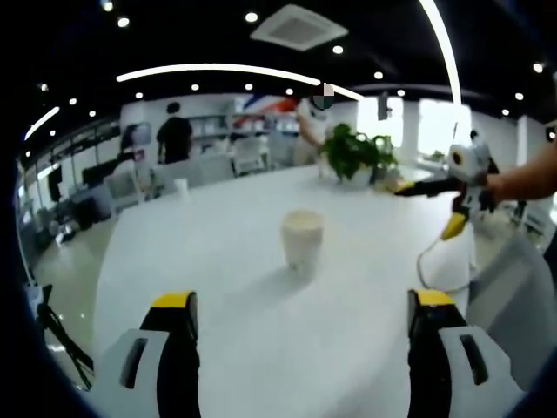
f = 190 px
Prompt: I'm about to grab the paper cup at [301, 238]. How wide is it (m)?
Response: That'd be about 0.065 m.

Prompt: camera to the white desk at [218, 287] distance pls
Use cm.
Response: Estimated at 29.8 cm.

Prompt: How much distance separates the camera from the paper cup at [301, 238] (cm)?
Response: That's 28.1 cm.

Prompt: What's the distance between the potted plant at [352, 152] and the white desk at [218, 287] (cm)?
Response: About 73.8 cm apart.

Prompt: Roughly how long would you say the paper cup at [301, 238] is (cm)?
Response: Roughly 10.2 cm at its longest.

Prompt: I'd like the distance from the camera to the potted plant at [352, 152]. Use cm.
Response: Close to 77.3 cm.

